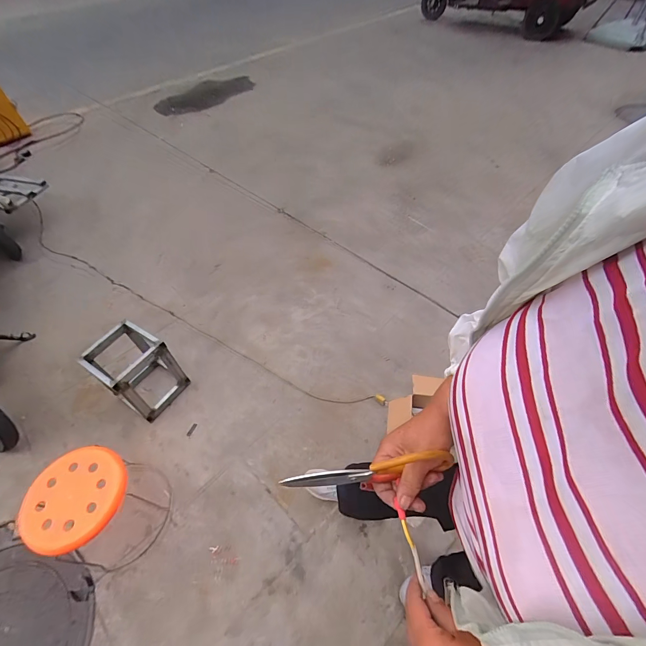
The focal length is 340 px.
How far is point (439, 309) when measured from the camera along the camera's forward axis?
1837 mm

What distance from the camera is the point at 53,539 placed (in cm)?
93.6

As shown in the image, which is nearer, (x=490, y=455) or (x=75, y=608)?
(x=490, y=455)

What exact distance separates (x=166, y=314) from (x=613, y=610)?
193.6 cm

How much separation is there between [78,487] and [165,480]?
1.202ft

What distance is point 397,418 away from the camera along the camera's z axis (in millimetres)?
1383

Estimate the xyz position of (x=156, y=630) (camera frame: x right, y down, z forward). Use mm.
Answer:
(-516, 952, 1038)

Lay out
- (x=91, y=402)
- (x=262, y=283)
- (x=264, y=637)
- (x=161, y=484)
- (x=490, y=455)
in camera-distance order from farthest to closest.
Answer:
1. (x=262, y=283)
2. (x=91, y=402)
3. (x=161, y=484)
4. (x=264, y=637)
5. (x=490, y=455)

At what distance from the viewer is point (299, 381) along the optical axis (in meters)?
1.565

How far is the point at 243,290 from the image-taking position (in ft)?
6.393

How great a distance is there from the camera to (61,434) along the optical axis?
145.2 centimetres

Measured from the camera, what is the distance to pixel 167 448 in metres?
1.393

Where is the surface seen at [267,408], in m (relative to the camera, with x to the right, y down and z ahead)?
(-0.245, 0.373, 1.471)

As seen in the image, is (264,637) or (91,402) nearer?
(264,637)

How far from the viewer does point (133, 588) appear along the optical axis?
3.608 feet

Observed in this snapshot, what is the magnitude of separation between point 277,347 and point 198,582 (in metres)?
0.951

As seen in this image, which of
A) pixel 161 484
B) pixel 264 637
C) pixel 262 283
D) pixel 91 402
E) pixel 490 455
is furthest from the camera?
pixel 262 283

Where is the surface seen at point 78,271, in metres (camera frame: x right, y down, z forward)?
(-1.560, -0.327, 2.139)

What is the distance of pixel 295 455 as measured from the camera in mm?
1340

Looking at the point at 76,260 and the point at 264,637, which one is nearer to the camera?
the point at 264,637

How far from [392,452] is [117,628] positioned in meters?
1.247

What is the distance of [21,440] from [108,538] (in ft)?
2.101

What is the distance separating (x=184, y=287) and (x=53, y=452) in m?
1.019
